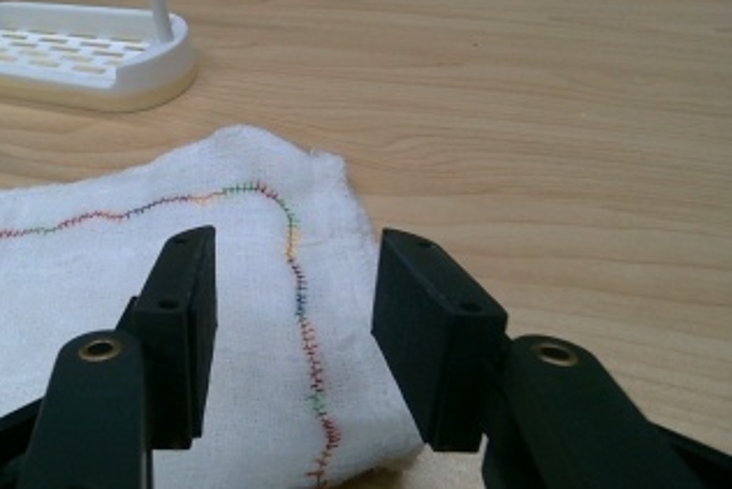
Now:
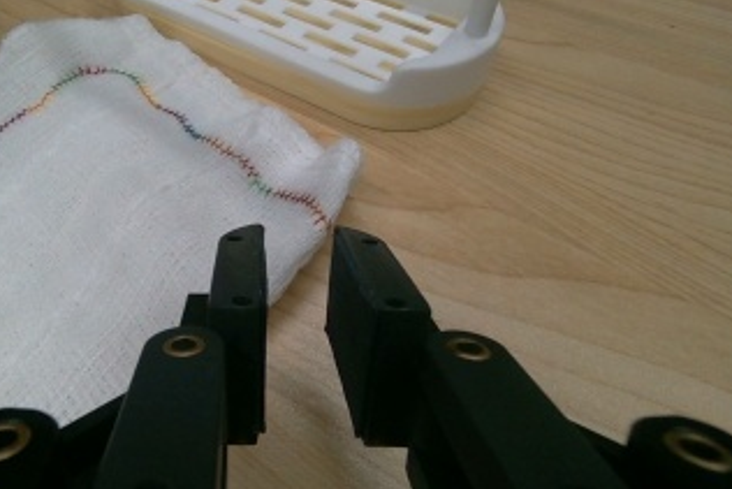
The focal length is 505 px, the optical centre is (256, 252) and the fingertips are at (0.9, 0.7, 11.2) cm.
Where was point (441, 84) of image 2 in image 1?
[152, 72]
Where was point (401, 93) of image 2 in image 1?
[126, 83]
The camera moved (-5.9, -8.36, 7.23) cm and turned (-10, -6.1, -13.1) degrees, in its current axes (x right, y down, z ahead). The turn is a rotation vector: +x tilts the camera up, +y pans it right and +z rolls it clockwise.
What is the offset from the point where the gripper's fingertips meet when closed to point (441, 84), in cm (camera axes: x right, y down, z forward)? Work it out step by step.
Same point in image 1: (152, 72)
Lens distortion: small
Corrected for the turn = (152, 72) rotated by (10, 6.1, 13.1) degrees = (257, -46)
Disparity in x = 257 − 441 = -184 px
Pixels from centre = 257 − 256 = 1 px
Depth = (focal length × move right − pixels from centre × move ahead) ÷ disparity = (505 × (-5.9) − 1 × 7.23) ÷ (-184) = (-2979.5 − 7.23) ÷ (-184) = -2986.73 ÷ (-184) = 16.2 cm
Right of the camera = (x − centre x) × depth ÷ focal length = (441 − 256) × 16.2 ÷ 505 = 5.9 cm
Down from the camera = (y − centre y) × depth ÷ focal length = (84 − 252) × 16.2 ÷ 505 = -5.4 cm
Offset = (right, down, depth) − fingertips = (5.9, -5.4, 16.2) − (0.9, 0.7, 11.2) = (5.0, -6.1, 5.0) cm
Between the fingers? no
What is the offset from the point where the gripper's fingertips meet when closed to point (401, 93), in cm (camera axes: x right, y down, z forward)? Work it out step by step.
Same point in image 1: (126, 83)
Lens distortion: small
Corrected for the turn = (126, 83) rotated by (10, 6.1, 13.1) degrees = (228, -39)
Disparity in x = 228 − 401 = -173 px
Pixels from centre = 228 − 256 = -28 px
Depth = (focal length × move right − pixels from centre × move ahead) ÷ disparity = (505 × (-5.9) − (-28) × 7.23) ÷ (-173) = (-2979.5 − (-202.44)) ÷ (-173) = -2777.06 ÷ (-173) = 16.1 cm
Right of the camera = (x − centre x) × depth ÷ focal length = (401 − 256) × 16.1 ÷ 505 = 4.6 cm
Down from the camera = (y − centre y) × depth ÷ focal length = (93 − 252) × 16.1 ÷ 505 = -5.1 cm
Offset = (right, down, depth) − fingertips = (4.6, -5.1, 16.1) − (0.9, 0.7, 11.2) = (3.7, -5.8, 4.9) cm
Between the fingers? no
